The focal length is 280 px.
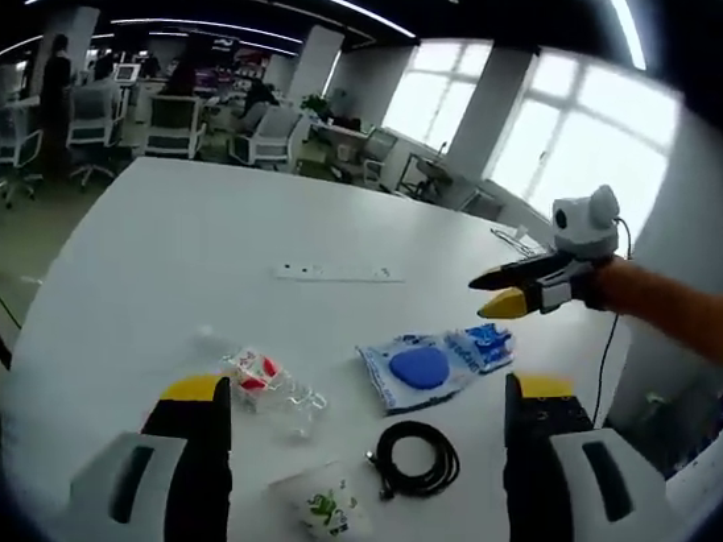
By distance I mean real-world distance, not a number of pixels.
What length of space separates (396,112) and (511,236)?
3.43m

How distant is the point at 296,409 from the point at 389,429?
12.9 centimetres

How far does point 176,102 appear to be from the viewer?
1.41 metres

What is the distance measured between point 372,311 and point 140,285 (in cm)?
40.6

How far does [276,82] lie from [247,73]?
71.9 cm

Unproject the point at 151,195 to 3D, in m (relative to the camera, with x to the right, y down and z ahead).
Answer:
(-0.527, -0.178, 0.528)

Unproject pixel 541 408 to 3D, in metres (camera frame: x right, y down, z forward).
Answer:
(0.066, 0.052, 0.078)

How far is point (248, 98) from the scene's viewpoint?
2.03 m

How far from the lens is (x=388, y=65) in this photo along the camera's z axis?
4.07m

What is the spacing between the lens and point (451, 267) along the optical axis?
0.80 meters

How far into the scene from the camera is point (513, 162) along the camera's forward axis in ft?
7.80

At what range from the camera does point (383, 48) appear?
13.715 feet

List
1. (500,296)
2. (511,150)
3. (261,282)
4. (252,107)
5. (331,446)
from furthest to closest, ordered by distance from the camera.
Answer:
1. (511,150)
2. (252,107)
3. (261,282)
4. (331,446)
5. (500,296)

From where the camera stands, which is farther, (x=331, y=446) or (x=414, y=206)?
(x=414, y=206)

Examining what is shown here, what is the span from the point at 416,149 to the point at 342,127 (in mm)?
1068

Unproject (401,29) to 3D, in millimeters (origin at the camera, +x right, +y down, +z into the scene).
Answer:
(607, -3747, 3081)

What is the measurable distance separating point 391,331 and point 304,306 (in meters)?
0.15

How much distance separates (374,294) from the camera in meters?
0.55

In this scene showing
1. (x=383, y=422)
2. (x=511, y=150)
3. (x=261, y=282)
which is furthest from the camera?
(x=511, y=150)

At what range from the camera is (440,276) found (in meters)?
0.72

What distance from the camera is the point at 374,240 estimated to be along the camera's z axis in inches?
29.74

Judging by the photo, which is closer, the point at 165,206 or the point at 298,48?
the point at 165,206

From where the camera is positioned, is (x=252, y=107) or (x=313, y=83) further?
(x=313, y=83)
